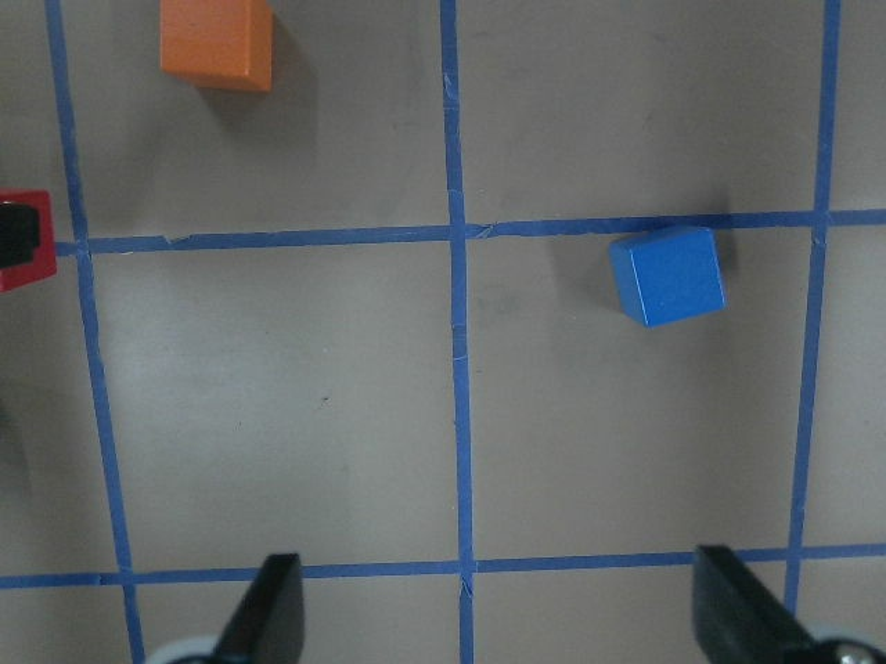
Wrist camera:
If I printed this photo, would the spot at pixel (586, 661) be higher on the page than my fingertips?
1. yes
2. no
2

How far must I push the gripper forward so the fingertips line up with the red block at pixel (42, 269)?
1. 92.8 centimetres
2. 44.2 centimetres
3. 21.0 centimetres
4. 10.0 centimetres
3

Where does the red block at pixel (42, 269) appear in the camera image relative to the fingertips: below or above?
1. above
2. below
1

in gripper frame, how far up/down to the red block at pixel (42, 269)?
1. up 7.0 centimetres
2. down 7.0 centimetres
1

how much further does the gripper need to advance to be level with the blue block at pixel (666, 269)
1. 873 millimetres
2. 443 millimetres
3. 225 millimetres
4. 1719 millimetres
3

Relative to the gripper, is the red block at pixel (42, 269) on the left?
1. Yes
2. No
1

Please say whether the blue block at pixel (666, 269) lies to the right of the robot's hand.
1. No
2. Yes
2

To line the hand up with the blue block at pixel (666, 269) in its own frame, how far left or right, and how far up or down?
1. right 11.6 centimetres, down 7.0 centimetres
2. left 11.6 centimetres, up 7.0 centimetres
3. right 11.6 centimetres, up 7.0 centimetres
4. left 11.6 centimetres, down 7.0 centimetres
3

